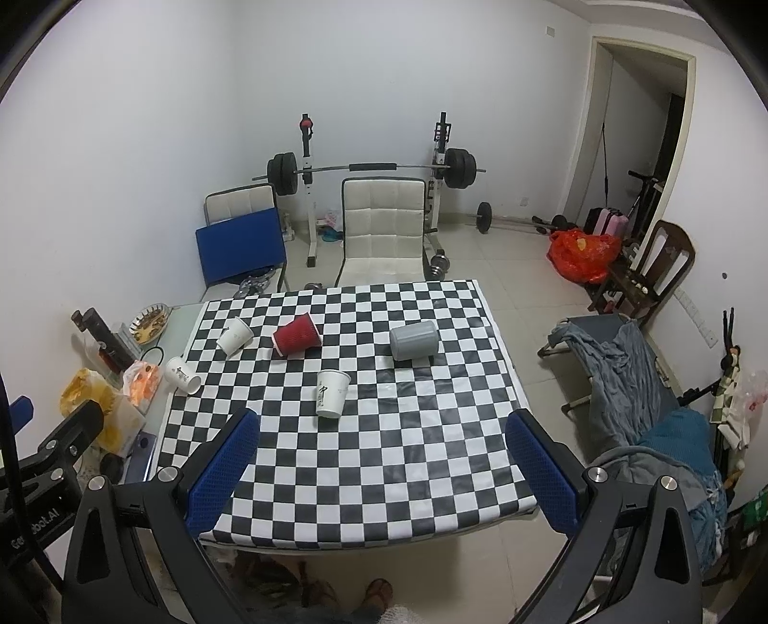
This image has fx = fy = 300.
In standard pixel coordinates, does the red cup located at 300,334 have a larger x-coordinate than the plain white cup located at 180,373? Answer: Yes
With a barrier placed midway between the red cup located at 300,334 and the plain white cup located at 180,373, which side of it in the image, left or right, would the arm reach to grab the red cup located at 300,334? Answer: Right
